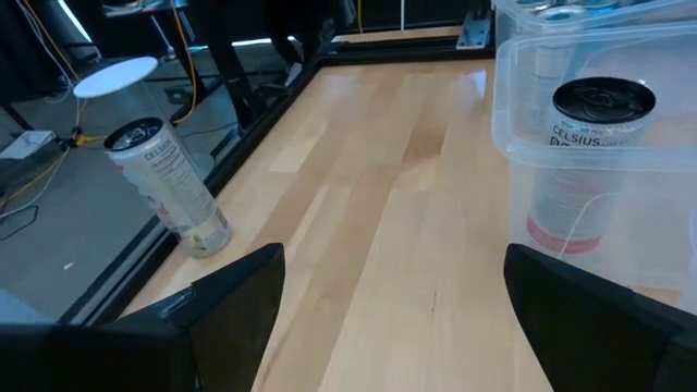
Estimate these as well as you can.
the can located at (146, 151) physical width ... 6 centimeters.
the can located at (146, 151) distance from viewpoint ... 31 centimeters.
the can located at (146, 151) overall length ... 16 centimeters.
